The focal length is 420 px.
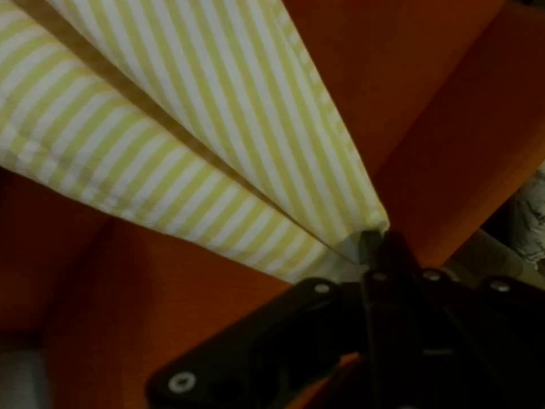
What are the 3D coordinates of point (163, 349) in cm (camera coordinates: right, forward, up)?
(-8.1, 32.2, -10.9)

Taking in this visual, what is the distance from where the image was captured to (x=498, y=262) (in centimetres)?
118.7

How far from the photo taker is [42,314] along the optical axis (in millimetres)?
405

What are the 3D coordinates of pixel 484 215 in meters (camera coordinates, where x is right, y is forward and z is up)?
(0.391, 0.738, -0.020)

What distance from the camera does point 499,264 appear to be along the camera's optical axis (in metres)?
1.19

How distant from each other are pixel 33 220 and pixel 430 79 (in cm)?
67.5

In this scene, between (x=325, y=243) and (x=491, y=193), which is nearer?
(x=325, y=243)

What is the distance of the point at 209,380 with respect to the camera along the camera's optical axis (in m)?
0.09

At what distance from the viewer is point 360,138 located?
73.9 cm

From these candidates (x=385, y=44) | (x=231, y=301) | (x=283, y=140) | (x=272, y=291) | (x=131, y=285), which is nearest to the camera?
(x=283, y=140)

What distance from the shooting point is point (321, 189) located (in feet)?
0.59

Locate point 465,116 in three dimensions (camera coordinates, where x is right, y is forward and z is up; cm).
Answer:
(36.2, 75.4, 16.5)

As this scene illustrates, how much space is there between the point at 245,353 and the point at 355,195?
102 millimetres

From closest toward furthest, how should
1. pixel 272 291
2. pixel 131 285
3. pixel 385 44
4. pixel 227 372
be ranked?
1. pixel 227 372
2. pixel 131 285
3. pixel 272 291
4. pixel 385 44

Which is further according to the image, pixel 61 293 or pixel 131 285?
pixel 61 293

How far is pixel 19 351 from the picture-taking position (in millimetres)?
434

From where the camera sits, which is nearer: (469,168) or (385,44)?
(385,44)

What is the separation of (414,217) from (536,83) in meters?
0.31

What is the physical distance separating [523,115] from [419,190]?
220mm

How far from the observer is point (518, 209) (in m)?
1.21

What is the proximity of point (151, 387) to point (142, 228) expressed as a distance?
0.989 feet

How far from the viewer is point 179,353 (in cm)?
32.5

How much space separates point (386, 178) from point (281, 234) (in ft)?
2.22
